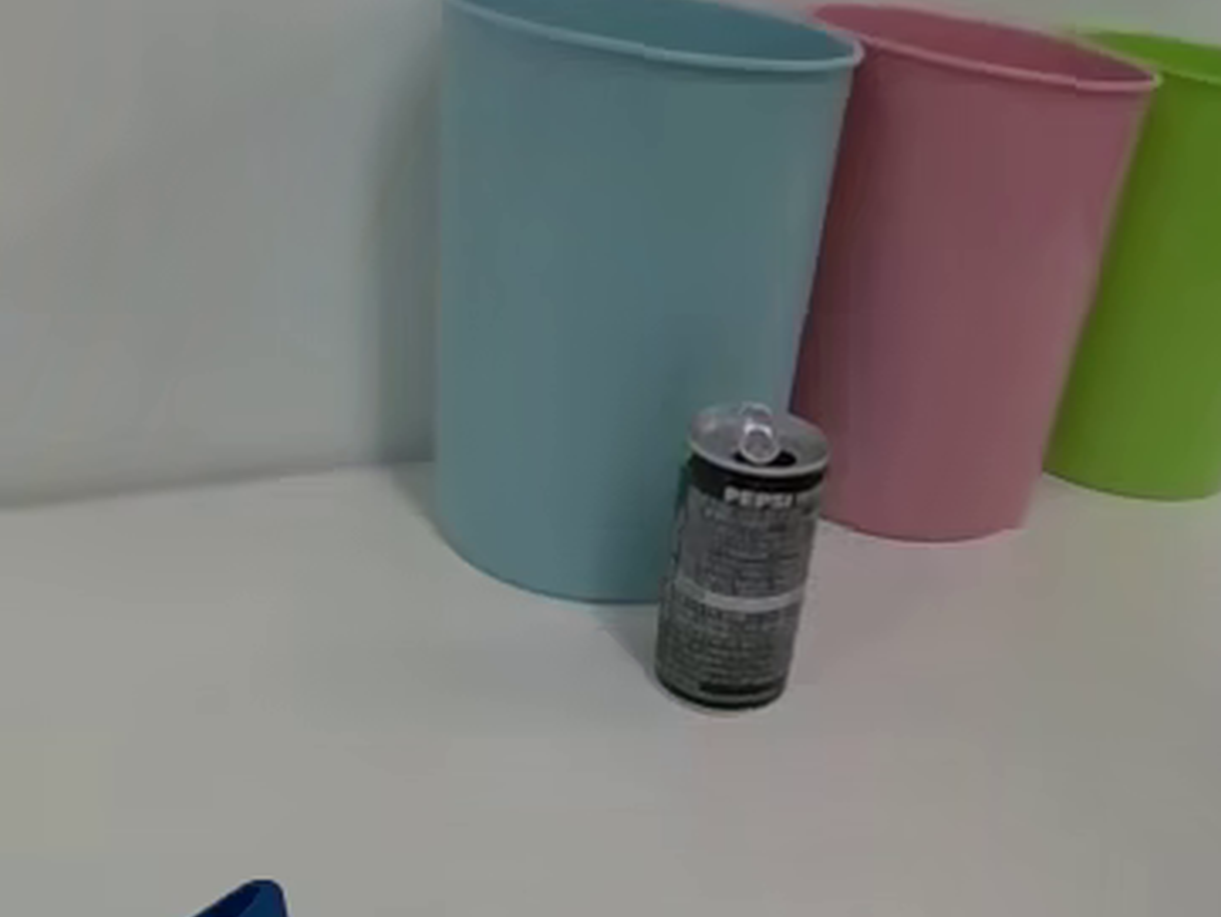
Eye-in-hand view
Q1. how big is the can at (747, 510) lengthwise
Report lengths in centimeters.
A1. 11.1 cm

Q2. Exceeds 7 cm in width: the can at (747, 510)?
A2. nope

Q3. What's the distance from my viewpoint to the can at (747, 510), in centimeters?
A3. 45.4 cm

